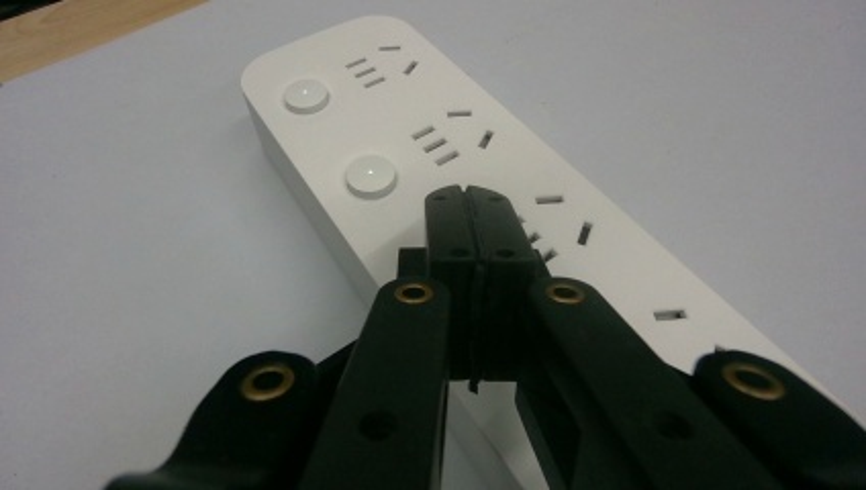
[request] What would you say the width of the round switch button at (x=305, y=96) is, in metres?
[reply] 0.014 metres
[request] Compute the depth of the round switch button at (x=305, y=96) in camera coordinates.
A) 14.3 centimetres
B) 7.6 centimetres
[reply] A
